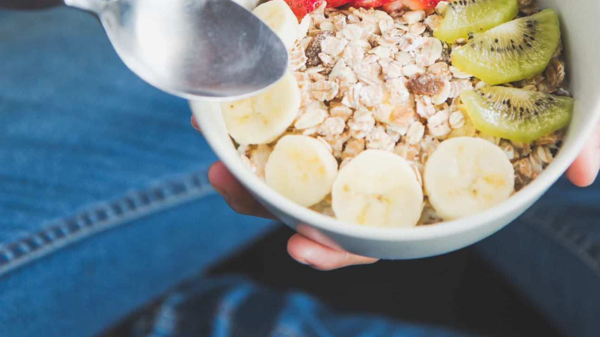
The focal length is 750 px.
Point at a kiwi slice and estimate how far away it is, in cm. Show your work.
Position in the image: (516, 111)
Opposite edges: (462, 104), (571, 117)
Size in pixels = √((571 - 462)² + (117 - 104)²) = 110 px
Actual size ≈ 4.0 cm
Distance = focal length × actual size / size in pixels = 750 × 4.0 / 110 = 27.3 cm
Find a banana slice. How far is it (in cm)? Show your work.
Position in the image: (377, 190)
Opposite edges: (332, 184), (422, 199)
Size in pixels = √((422 - 332)² + (199 - 184)²) = 91 px
Actual size ≈ 3.2 cm
Distance = focal length × actual size / size in pixels = 750 × 3.2 / 91 = 26.4 cm
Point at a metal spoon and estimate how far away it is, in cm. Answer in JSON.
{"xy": [168, 30], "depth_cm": 27.1}
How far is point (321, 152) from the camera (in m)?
0.265
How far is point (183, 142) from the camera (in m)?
0.451
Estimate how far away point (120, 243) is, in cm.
43.1
